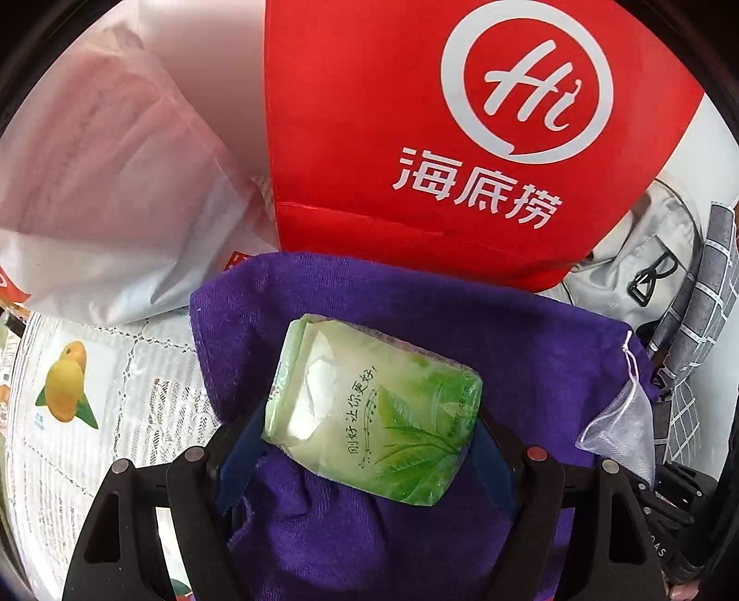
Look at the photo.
**Question:** how far away is the purple towel at column 416, row 315 from the camera in this shot
[1] 87 millimetres
[2] 168 millimetres
[3] 326 millimetres
[4] 631 millimetres
**Answer:** 2

**Question:** Tell me which of the green tissue pack at column 373, row 412 and point column 278, row 191 sits nearer to the lens.
[1] point column 278, row 191
[2] the green tissue pack at column 373, row 412
**Answer:** 2

**Question:** Taking 100 millimetres as the threshold, is point column 462, row 337 beyond it from the camera?
[1] No
[2] Yes
**Answer:** 2

**Question:** How far apart are the green tissue pack at column 373, row 412 and the purple towel at column 416, row 315 in real space, point to point?
[1] 227 millimetres
[2] 143 millimetres
[3] 90 millimetres
[4] 359 millimetres
**Answer:** 3

**Question:** In this picture, how far from the camera is point column 545, row 447?
[1] 293 millimetres
[2] 159 millimetres
[3] 1001 millimetres
[4] 542 millimetres
**Answer:** 2

